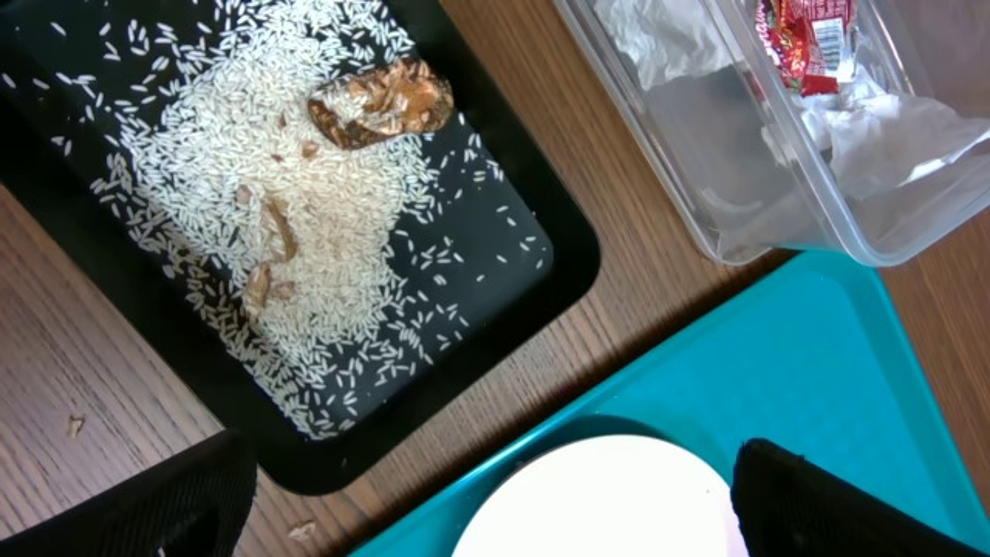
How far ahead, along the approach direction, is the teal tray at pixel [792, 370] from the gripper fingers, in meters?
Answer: 0.189 meters.
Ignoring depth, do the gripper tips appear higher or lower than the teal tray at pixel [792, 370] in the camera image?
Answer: Lower.
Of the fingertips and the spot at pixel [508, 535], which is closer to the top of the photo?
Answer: The fingertips.
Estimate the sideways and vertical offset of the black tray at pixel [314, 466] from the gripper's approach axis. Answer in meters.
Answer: Left 0.087 meters; down 0.115 meters.
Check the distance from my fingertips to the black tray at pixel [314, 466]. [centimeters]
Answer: 17.9 centimeters.
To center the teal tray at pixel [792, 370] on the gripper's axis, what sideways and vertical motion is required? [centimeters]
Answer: Right 18.8 centimeters; down 11.9 centimeters.
